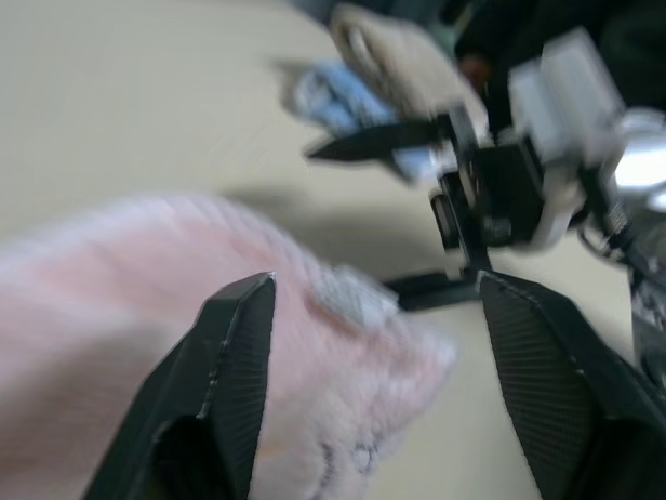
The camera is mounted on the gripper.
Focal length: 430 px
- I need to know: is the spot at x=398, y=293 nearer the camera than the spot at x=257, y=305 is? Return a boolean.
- False
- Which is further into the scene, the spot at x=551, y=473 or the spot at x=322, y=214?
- That would be the spot at x=322, y=214.
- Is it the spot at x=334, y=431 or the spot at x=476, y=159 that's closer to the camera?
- That's the spot at x=334, y=431.
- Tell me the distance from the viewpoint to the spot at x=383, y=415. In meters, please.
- That's 0.172 m.
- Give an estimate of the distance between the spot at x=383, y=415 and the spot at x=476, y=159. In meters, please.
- Best guess: 0.121 m.
